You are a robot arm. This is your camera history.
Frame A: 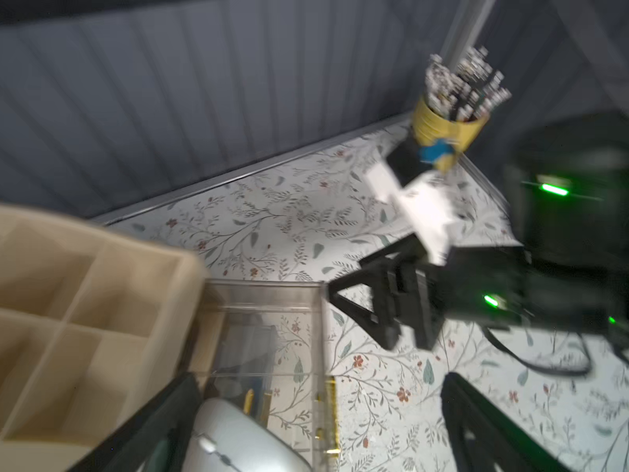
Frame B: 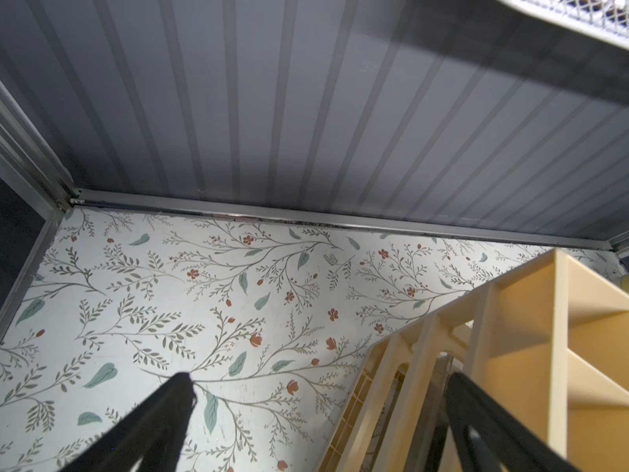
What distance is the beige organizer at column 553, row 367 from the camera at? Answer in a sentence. The z-distance from the camera to the beige organizer at column 553, row 367 is 120 millimeters.
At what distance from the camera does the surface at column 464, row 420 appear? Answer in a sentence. The camera sees the surface at column 464, row 420 at a depth of 83 millimeters.
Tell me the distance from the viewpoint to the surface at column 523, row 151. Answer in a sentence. Looking through the camera, the surface at column 523, row 151 is about 410 millimeters away.
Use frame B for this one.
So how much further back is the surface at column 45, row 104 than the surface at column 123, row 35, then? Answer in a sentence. The distance from the camera to the surface at column 45, row 104 minus the distance to the surface at column 123, row 35 comes out to 52 millimeters.
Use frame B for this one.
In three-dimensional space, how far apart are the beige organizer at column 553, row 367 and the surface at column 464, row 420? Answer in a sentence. The distance of the beige organizer at column 553, row 367 from the surface at column 464, row 420 is about 73 millimeters.
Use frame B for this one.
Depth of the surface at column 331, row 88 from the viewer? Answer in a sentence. Relative to the camera, the surface at column 331, row 88 sits at a depth of 316 millimeters.
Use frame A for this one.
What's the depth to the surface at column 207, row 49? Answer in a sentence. Looking through the camera, the surface at column 207, row 49 is about 383 millimeters away.
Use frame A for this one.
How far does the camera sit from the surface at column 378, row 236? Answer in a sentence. The scene depth at the surface at column 378, row 236 is 501 millimeters.
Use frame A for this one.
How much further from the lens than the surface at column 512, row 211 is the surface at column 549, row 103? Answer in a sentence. The difference in camera distance, the surface at column 549, row 103 minus the surface at column 512, row 211, is 321 millimeters.
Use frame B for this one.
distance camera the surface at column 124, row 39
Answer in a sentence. The camera is separated from the surface at column 124, row 39 by 265 millimeters.
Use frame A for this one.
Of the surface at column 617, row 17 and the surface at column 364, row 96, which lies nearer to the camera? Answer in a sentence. When the surface at column 617, row 17 and the surface at column 364, row 96 are compared by distance to the camera, the closer is the surface at column 617, row 17.
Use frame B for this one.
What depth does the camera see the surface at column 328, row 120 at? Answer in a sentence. Seen from the camera, the surface at column 328, row 120 lies at a depth of 352 millimeters.
